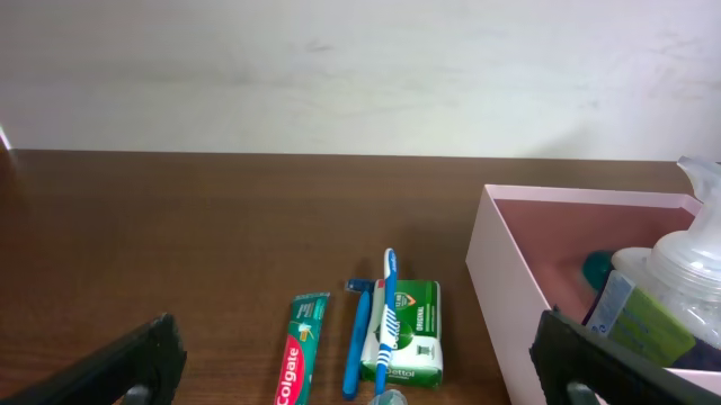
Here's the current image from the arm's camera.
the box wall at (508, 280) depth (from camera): 272 mm.
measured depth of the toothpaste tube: 253 mm.
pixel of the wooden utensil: Not visible.
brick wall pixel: No brick wall in view.
